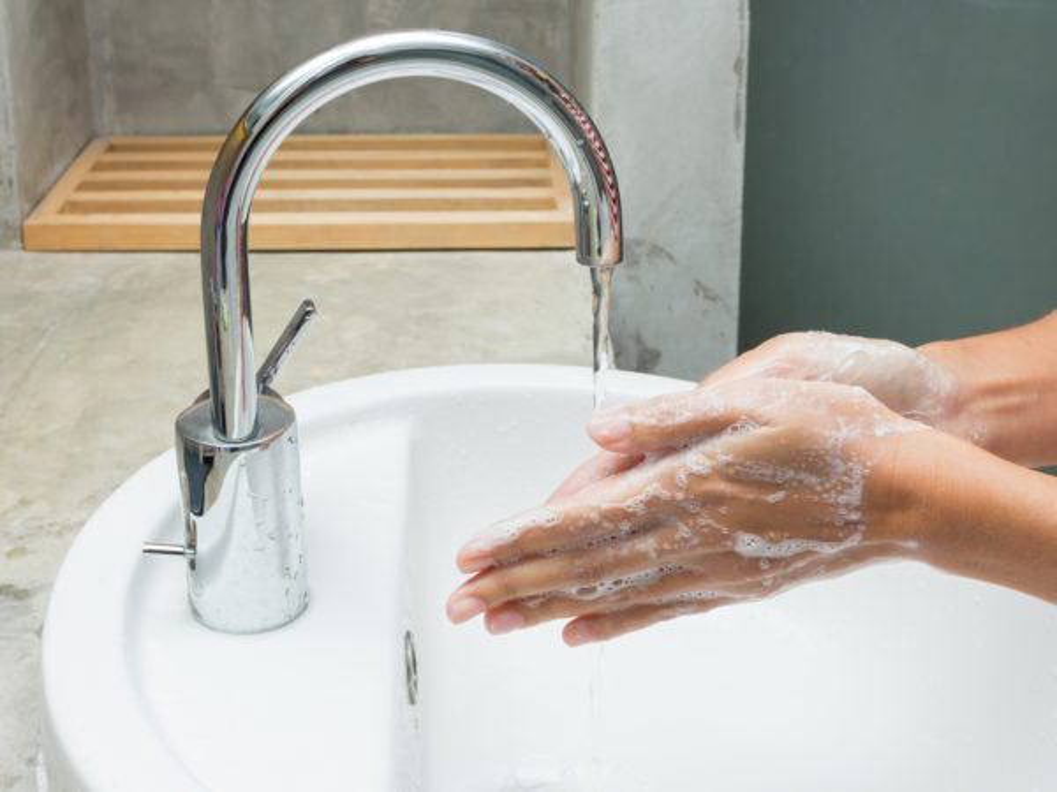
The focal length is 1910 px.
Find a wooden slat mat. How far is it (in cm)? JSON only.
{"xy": [319, 194], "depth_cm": 169.1}
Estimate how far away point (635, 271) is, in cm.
159.5
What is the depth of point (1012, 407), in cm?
99.3
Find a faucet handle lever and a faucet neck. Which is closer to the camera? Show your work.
Faucet handle lever: pixel (286, 344), depth ≈ 85.9 cm
Faucet neck: pixel (317, 94), depth ≈ 76.4 cm
Comparison: 76.4 < 85.9
Closer to the camera: faucet neck
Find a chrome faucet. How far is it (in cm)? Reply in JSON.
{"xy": [245, 400], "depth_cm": 82.2}
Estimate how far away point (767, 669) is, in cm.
98.8
